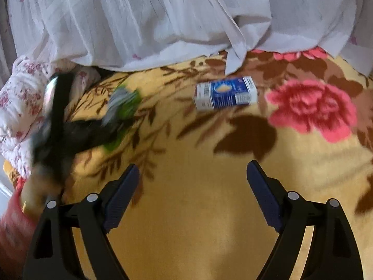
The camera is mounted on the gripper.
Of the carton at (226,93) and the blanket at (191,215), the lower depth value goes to the blanket.
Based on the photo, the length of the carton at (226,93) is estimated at 115 mm.
